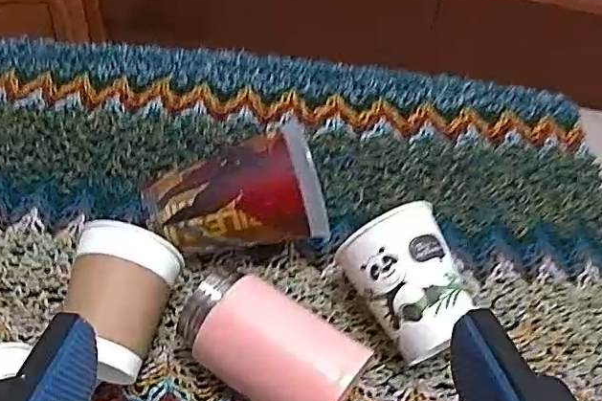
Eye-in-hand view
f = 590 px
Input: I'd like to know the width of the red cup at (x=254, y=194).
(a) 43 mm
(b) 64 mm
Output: (b)
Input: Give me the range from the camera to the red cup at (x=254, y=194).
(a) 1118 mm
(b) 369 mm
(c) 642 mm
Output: (b)
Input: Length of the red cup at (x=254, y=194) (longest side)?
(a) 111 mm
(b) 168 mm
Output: (a)
